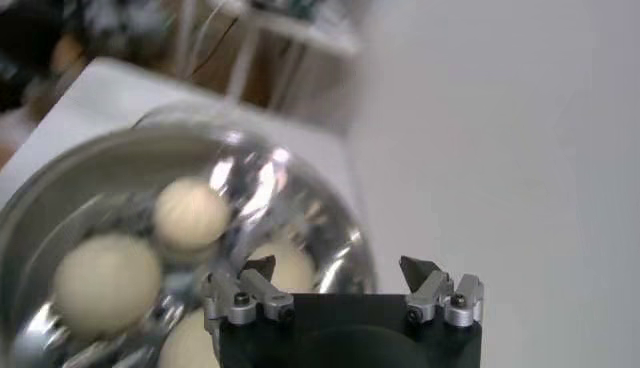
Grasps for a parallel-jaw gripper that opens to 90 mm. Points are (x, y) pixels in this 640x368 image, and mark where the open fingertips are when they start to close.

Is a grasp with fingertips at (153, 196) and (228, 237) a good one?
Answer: Yes

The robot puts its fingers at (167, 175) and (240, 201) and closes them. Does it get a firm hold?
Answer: No

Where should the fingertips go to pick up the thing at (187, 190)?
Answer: [[146, 206], [232, 230]]

